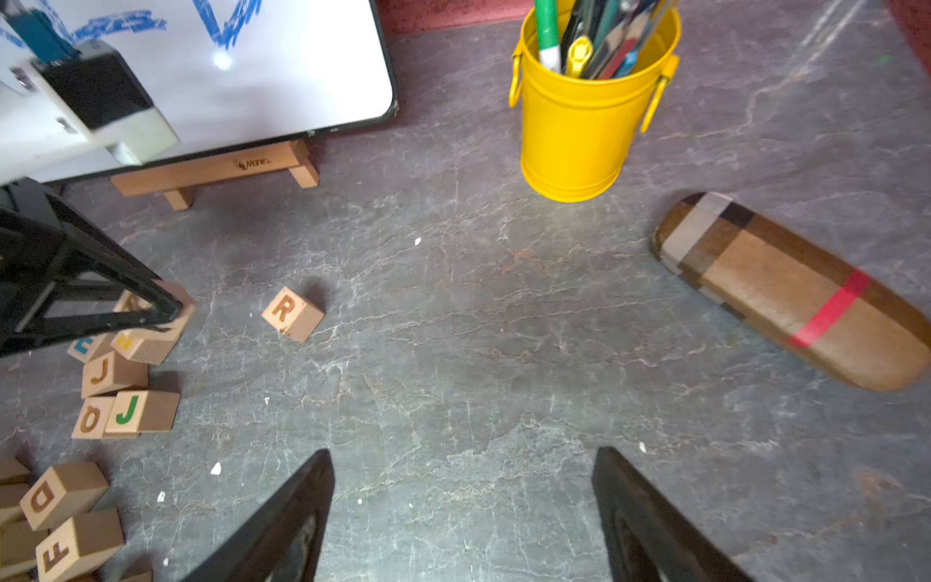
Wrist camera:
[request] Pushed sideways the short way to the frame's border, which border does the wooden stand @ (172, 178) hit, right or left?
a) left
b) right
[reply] a)
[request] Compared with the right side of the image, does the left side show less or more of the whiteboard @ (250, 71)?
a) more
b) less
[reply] a)
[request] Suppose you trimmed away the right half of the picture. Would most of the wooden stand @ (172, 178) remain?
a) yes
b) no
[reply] a)
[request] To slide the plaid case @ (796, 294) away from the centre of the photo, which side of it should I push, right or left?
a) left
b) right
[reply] a)
